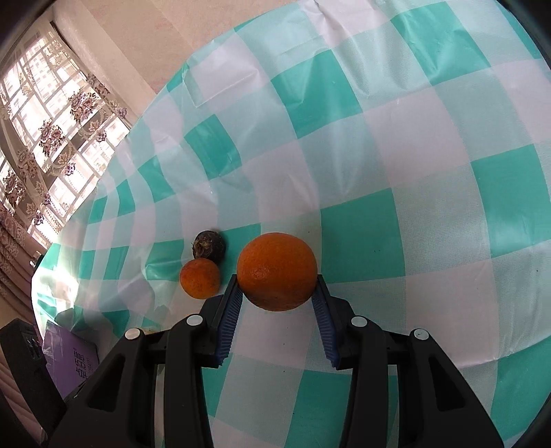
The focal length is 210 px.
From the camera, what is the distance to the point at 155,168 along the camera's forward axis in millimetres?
228

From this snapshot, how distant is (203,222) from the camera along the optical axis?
22.9 cm

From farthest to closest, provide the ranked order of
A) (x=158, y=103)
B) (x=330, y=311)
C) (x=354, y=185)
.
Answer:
(x=158, y=103) > (x=354, y=185) > (x=330, y=311)

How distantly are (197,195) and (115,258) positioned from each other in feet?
0.617

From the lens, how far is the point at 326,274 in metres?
0.135

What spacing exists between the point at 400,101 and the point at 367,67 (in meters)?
0.033

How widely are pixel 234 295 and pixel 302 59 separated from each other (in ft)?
0.539

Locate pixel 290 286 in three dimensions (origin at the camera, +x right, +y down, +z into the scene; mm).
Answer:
(6, 27, 97)

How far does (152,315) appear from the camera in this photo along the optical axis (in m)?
0.213

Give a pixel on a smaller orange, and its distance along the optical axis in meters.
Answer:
(199, 278), 0.162 meters

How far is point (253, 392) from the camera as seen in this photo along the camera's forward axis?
0.348 feet

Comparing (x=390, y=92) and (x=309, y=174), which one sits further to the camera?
(x=309, y=174)

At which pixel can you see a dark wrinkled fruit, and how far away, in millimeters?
(208, 245), 190 millimeters

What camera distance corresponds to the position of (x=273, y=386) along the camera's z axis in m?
0.104

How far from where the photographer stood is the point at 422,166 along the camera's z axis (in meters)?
0.102

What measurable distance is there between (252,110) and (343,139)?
0.253ft

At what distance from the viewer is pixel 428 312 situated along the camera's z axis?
85mm

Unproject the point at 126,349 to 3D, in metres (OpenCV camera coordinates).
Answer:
(-0.053, 0.043, 0.052)

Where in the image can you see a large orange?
[277,272]
